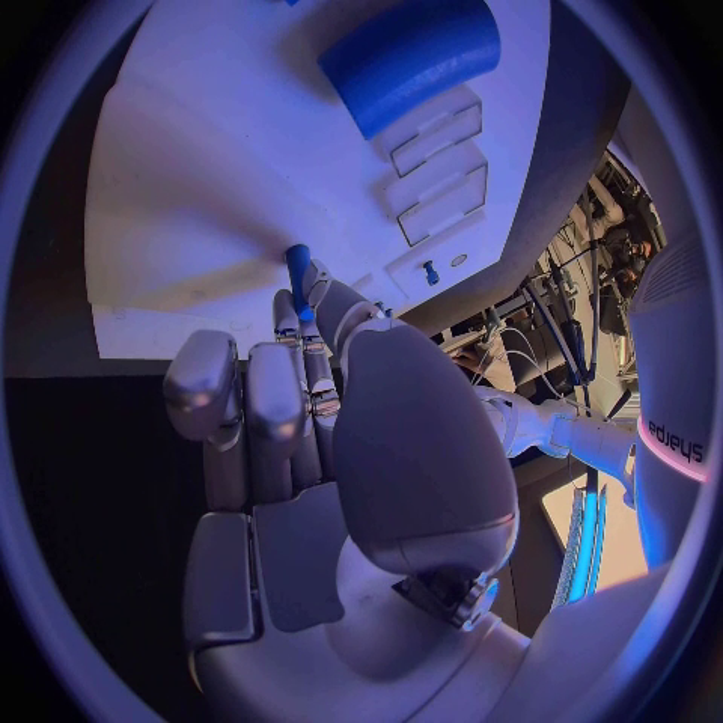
- camera range to the spot at (356, 173): 100 millimeters
- the spot at (362, 268) z-depth: 191 millimeters
- can see the small blue peg: yep
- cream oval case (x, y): no cream oval case visible
